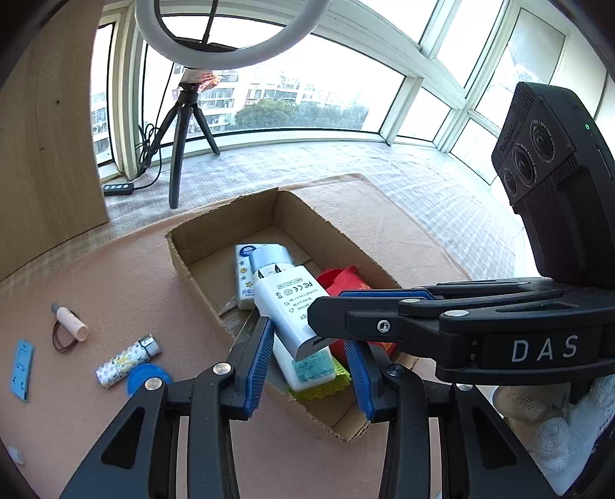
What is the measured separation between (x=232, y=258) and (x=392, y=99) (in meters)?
0.858

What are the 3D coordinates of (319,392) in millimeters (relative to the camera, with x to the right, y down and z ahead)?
(11, 125, 199)

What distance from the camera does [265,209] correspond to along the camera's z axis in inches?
12.15

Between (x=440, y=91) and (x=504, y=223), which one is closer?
(x=440, y=91)

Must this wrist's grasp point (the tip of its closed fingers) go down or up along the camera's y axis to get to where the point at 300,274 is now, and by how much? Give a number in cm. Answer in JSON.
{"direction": "up", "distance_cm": 2.8}

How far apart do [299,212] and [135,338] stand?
249 millimetres

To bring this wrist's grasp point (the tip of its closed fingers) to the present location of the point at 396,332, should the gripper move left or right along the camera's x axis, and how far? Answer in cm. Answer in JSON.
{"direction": "right", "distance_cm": 3.0}

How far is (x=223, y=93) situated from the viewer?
1.290 ft

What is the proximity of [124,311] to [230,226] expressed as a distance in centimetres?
16.6

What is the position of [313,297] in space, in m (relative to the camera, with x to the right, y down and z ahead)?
(0.003, 0.019, 0.124)

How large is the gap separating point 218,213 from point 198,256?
59mm

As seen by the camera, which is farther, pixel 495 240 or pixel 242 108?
pixel 495 240

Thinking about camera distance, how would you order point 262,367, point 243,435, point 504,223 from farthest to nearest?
point 504,223 > point 243,435 > point 262,367

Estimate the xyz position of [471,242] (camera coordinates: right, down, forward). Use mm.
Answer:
(448, -53, 536)

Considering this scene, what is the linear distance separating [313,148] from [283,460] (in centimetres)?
64.3

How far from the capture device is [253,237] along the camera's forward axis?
0.313 m

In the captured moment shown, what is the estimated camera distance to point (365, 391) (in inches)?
2.77

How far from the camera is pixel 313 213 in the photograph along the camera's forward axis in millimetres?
290

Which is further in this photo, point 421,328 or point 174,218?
point 174,218

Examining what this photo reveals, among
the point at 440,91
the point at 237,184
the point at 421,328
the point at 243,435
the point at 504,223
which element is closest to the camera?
the point at 421,328

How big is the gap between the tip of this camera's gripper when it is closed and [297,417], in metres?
0.121

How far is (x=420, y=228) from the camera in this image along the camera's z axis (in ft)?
1.543

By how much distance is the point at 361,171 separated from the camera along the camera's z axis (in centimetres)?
57.3

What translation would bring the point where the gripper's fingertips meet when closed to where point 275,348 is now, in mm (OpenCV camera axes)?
(-25, 33, 42)

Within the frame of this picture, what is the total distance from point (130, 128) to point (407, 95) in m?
0.880

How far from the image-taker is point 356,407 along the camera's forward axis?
0.645ft

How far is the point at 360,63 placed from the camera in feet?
1.668
